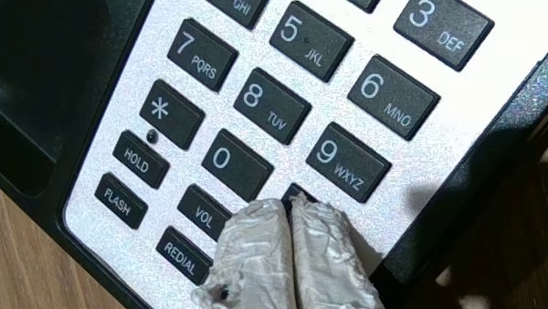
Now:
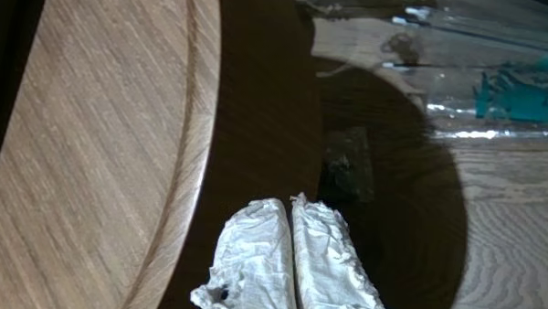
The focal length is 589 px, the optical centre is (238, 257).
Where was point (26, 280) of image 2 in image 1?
out of view
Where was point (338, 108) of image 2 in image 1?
out of view
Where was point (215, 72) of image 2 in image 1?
out of view
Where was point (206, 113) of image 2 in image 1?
out of view
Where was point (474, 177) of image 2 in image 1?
out of view
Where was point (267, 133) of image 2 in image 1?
out of view
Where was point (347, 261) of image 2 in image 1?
on the gripper
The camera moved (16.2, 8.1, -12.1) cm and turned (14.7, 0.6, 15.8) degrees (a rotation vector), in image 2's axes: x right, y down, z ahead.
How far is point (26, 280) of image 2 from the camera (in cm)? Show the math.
Match in image 1: out of view, so can't triangulate
Estimated depth: about 25.5 cm
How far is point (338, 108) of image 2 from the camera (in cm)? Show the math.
Match in image 1: out of view, so can't triangulate
Estimated depth: about 78.6 cm
